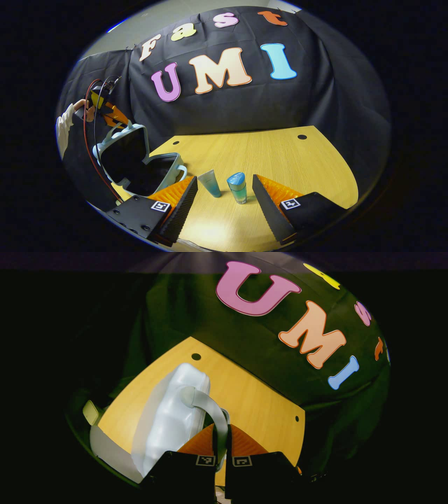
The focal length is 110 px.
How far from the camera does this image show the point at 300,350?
1.389 ft

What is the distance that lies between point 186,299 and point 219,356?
1.409 ft

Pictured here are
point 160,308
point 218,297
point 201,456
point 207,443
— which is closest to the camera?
point 201,456

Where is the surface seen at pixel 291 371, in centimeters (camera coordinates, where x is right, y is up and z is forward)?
(36.6, 5.1, 53.6)

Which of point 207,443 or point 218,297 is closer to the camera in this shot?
point 207,443

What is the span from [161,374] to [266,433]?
570 mm

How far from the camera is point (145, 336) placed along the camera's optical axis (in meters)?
0.64

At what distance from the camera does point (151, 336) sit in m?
0.66

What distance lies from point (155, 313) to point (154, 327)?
0.13m

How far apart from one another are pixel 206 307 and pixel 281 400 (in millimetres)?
750

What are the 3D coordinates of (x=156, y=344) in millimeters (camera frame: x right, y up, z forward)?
(-545, 323, 736)

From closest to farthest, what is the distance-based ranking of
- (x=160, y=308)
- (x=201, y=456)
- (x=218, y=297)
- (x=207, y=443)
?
(x=201, y=456) < (x=207, y=443) < (x=218, y=297) < (x=160, y=308)

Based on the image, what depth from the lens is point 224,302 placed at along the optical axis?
39.4 cm

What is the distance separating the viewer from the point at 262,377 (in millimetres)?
651

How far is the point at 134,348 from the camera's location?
63.2cm

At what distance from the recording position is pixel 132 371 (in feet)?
2.47

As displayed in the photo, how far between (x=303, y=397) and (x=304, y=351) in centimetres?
38.8

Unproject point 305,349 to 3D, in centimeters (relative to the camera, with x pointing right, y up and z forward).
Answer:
(38.1, 16.4, 40.4)

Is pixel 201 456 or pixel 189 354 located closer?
pixel 201 456

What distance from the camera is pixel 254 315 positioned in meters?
0.39

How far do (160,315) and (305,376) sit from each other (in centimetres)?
99.1

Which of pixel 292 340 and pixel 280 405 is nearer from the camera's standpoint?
pixel 292 340

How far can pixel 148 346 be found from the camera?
0.72 m
